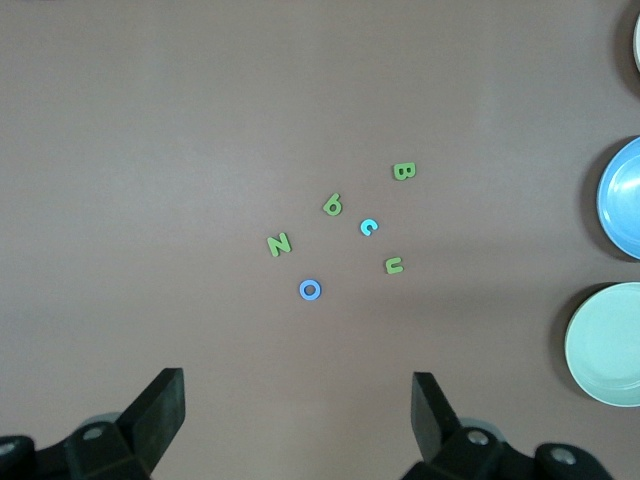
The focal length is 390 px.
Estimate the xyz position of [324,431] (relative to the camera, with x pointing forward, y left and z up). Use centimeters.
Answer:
(64.0, -0.2, -31.1)

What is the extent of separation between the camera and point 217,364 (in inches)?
24.91

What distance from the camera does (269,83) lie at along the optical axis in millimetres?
595

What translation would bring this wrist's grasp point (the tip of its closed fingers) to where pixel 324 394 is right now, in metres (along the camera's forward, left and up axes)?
(0.471, -0.012, -0.184)

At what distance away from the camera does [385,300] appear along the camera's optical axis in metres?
0.622

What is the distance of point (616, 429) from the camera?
2.086 ft

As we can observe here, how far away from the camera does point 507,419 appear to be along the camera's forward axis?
636 mm

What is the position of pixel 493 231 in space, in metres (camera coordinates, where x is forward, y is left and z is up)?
(0.611, -0.269, 0.020)

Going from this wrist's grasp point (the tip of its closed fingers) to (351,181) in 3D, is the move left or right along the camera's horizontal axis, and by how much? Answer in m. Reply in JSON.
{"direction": "right", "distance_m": 0.055}

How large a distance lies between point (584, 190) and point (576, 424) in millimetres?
384

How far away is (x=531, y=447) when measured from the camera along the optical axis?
25.18 inches

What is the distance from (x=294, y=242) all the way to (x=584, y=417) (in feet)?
1.830

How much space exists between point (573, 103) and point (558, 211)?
16.7cm

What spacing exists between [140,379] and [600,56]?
2.912 ft

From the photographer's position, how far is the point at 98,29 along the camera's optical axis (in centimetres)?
59.1

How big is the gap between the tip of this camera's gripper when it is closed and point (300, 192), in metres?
0.468

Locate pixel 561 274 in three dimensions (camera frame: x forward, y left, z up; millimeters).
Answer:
(615, -381, -48)

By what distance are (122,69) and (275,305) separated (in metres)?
0.438

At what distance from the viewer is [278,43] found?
59.0 cm

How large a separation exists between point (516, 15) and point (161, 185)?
60.5 cm

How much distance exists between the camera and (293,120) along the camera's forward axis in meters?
0.599

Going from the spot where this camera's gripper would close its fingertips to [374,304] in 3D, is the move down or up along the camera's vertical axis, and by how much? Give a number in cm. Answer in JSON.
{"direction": "down", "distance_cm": 3.4}

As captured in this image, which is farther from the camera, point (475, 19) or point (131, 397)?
point (131, 397)
